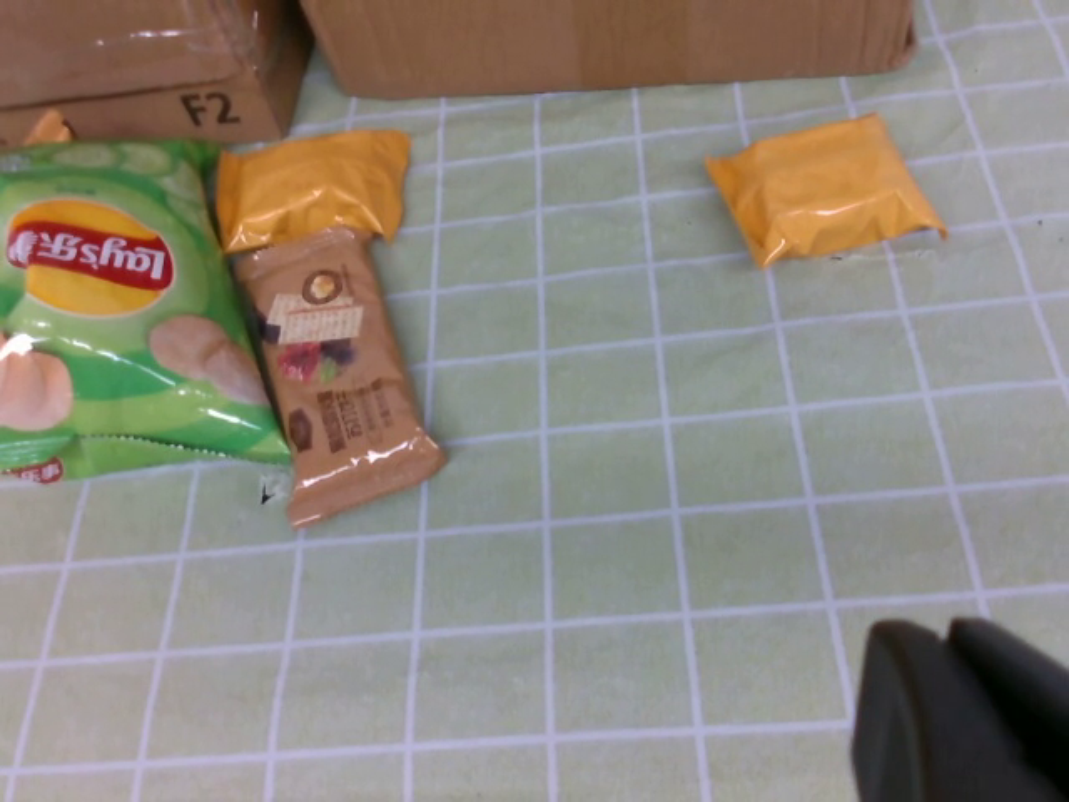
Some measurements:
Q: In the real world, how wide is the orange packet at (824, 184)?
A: 7 cm.
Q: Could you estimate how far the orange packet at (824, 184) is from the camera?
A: 41 cm.
